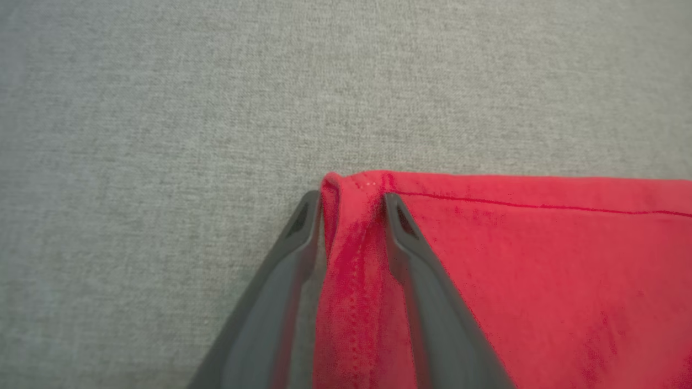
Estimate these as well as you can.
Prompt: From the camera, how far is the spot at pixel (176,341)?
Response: 8 cm

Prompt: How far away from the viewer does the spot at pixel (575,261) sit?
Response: 10 cm

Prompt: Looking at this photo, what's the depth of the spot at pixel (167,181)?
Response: 10 cm

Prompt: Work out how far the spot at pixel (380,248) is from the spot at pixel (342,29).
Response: 10 cm

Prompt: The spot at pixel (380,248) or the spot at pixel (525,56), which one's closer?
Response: The spot at pixel (380,248)

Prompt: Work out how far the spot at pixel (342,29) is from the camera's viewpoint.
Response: 12 cm

